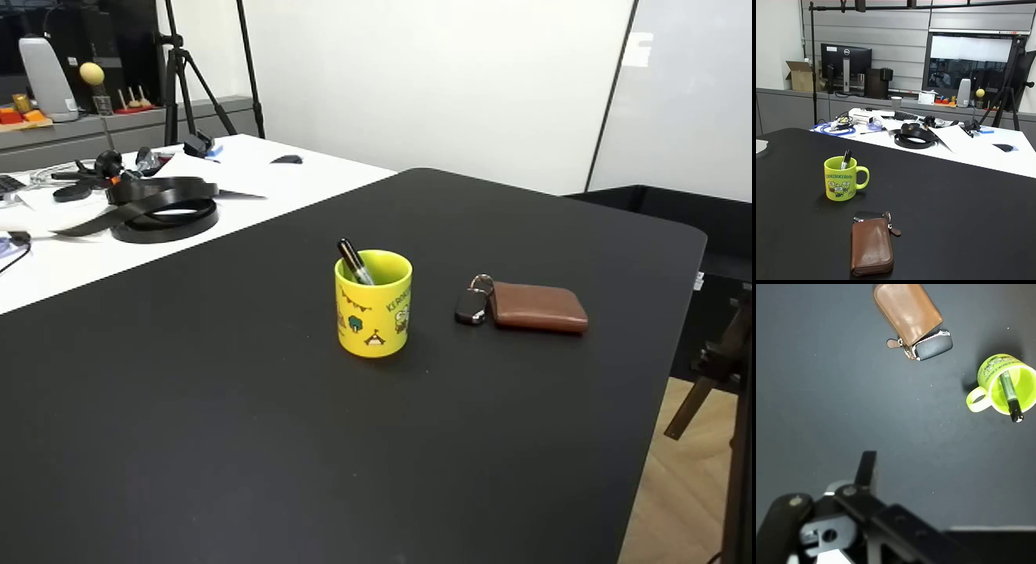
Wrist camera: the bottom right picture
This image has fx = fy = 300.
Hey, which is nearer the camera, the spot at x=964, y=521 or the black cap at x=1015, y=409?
The black cap at x=1015, y=409
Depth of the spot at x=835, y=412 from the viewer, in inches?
About 24 in
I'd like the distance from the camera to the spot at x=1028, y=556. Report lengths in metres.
About 0.08 m
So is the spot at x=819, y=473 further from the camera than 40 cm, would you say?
Yes
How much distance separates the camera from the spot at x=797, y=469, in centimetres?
About 68 cm
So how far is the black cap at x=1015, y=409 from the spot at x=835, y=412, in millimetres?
About 345 mm
